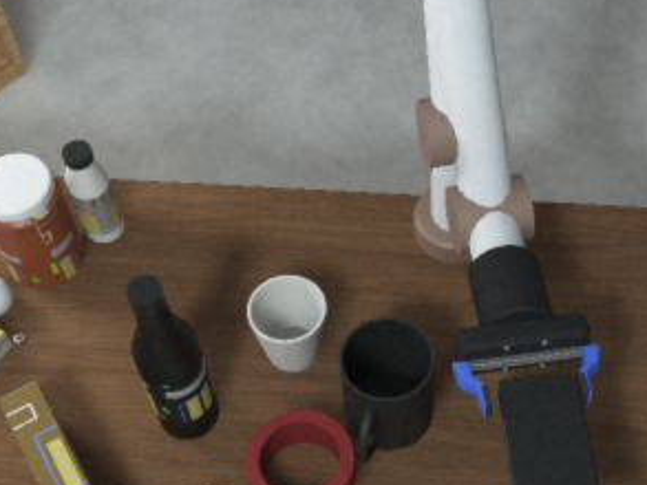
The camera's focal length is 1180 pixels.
**Tell me how far into the scene pixel 76,481 sits, measured from the camera.**
104.8 cm

**How far does pixel 455,472 lie from the point of view of this shot?**
111.9 cm

**Say the depth of pixel 358,34.**
232.5 cm

**Camera distance of the bottle seen at 171,362?**
103.8 cm

**please estimate depth for pixel 151,294**
98.2 cm

**Which is farther out, pixel 85,351 or pixel 440,20?**
pixel 85,351

**From where this photo was taken, how far away is the phone seen at 548,453?**
97.1 cm

**Determine whether pixel 82,479 is located at a distance greater than 70 cm from the camera. Return a boolean.**
true

